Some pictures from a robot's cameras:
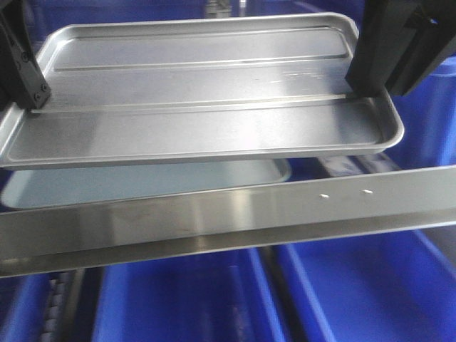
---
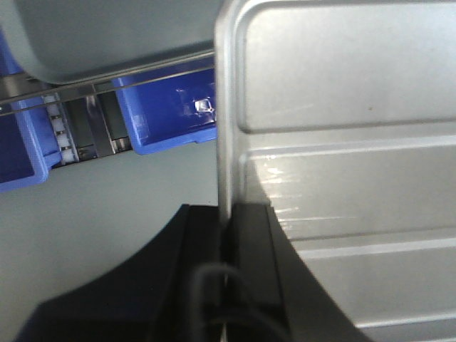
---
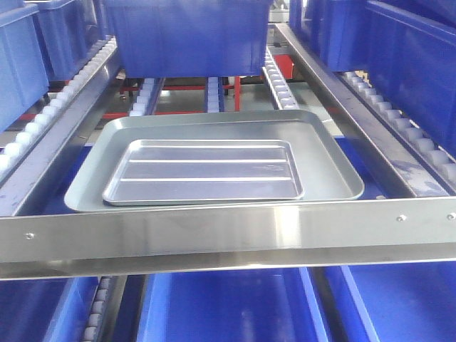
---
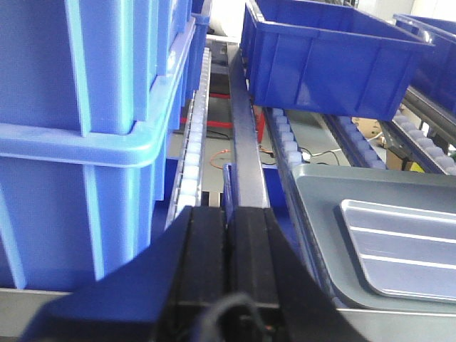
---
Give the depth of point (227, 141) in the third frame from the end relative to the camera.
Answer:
~4.4 inches
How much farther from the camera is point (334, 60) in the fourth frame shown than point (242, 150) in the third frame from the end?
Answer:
21.5 inches
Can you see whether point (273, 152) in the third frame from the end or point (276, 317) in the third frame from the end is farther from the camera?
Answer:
point (273, 152) in the third frame from the end
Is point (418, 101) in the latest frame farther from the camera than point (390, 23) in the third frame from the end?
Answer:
yes
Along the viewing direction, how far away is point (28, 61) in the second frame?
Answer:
~10.2 inches
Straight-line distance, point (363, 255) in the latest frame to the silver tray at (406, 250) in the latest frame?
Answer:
~2.5 inches
